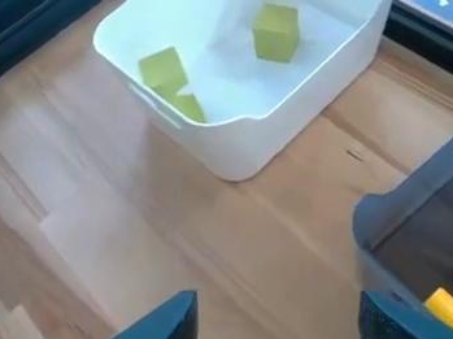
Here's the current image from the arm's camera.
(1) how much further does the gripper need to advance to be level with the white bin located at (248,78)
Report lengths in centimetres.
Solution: 29.5 centimetres
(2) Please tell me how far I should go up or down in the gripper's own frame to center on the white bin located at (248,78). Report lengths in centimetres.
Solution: up 5.4 centimetres
